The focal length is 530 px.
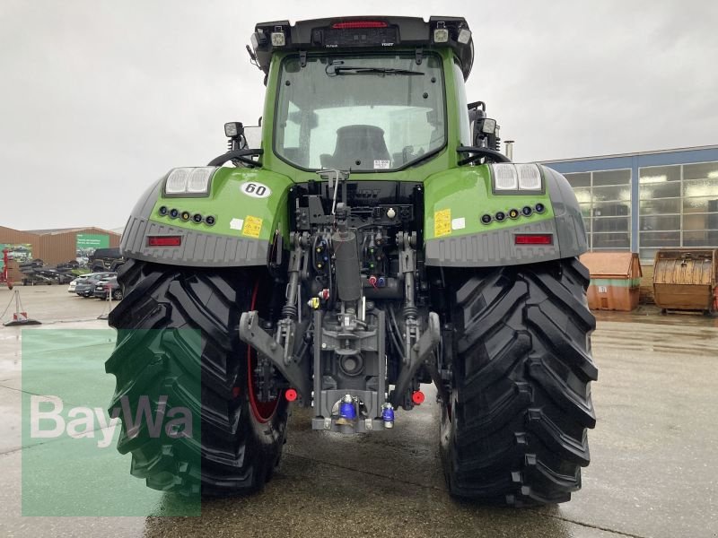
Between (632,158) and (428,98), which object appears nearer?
(428,98)

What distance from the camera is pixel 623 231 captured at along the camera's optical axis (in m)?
24.9

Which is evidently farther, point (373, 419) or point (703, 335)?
point (703, 335)

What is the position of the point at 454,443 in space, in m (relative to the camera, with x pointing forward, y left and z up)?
(2.61, -0.47, -0.86)

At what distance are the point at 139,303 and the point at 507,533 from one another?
2129 mm

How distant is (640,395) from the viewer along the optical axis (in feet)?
18.4

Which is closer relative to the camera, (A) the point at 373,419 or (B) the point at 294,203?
(A) the point at 373,419

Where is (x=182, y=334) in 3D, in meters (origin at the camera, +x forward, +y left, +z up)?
(2.53, 0.84, -0.31)

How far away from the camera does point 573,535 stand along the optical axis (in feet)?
8.63

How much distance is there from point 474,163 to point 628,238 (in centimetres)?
2411

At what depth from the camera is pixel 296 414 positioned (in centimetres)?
472

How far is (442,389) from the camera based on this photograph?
2.83 metres

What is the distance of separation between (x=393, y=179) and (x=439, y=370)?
120cm

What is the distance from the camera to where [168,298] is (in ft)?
8.47

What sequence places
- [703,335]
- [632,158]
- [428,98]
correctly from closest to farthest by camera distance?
[428,98]
[703,335]
[632,158]

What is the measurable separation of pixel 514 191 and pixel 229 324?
1521 mm

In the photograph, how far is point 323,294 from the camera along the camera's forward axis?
2775 millimetres

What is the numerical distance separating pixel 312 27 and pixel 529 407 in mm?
2558

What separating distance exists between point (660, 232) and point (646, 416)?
22.7 metres

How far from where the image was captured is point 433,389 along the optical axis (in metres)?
5.72

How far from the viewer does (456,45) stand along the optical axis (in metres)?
3.35

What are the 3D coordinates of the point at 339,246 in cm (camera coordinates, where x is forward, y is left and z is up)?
(255, 9, 11)

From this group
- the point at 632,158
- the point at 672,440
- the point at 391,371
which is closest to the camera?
the point at 391,371
